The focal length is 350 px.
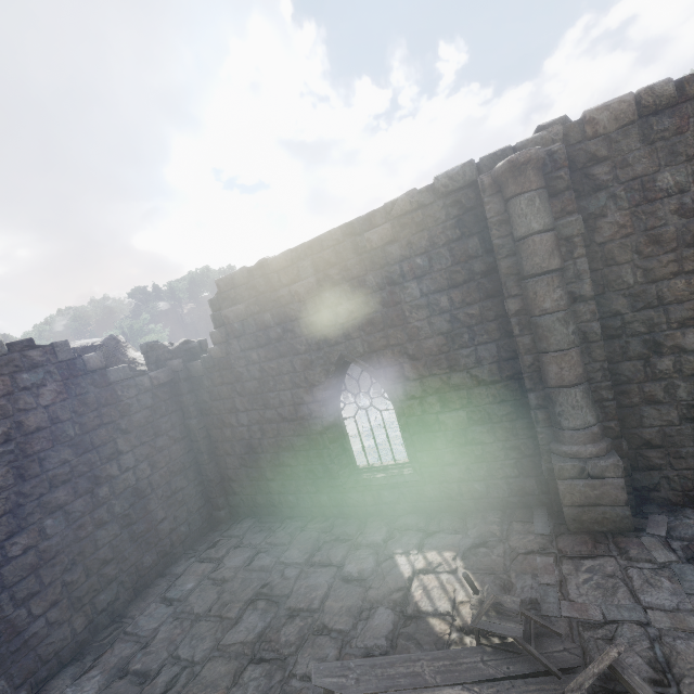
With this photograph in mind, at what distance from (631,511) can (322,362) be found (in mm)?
6603

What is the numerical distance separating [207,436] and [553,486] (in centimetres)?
897

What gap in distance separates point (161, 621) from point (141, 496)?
2.79m

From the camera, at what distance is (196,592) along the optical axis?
779 centimetres

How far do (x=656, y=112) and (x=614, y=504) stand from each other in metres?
6.24

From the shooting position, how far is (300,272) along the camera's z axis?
7.97m

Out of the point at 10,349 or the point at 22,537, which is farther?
the point at 10,349

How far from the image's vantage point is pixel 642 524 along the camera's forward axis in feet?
19.8

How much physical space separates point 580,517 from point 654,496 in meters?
1.51

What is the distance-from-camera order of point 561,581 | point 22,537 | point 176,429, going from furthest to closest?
point 176,429 > point 22,537 > point 561,581

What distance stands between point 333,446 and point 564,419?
5078mm

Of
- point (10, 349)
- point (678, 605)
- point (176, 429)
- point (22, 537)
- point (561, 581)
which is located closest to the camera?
point (678, 605)

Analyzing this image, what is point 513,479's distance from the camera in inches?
285

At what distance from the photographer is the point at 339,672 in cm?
424

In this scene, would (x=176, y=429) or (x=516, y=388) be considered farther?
(x=176, y=429)

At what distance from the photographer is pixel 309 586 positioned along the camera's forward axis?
279 inches

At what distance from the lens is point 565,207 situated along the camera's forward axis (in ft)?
18.3

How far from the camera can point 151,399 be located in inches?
372

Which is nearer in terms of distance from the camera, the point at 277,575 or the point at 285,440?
the point at 277,575

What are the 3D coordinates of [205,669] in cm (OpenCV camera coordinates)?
(-240, 547, 589)

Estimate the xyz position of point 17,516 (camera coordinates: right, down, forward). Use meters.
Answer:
(-6.30, 3.25, 6.64)

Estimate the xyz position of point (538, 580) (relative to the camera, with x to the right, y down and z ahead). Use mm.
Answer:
(3092, 3775, 5605)

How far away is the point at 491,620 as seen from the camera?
4.55m
